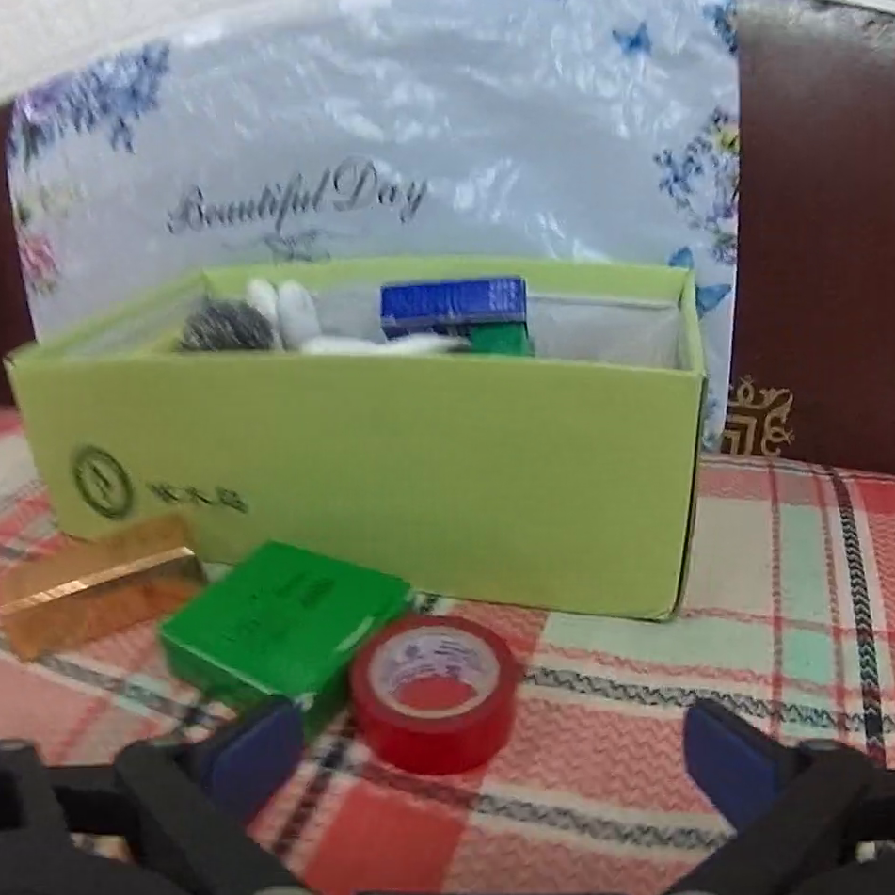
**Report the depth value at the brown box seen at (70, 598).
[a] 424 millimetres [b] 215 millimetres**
[b]

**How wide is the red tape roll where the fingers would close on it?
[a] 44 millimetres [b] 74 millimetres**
[a]

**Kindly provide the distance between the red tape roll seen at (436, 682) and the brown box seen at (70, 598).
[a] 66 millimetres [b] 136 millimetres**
[b]

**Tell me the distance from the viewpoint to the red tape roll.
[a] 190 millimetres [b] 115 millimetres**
[a]

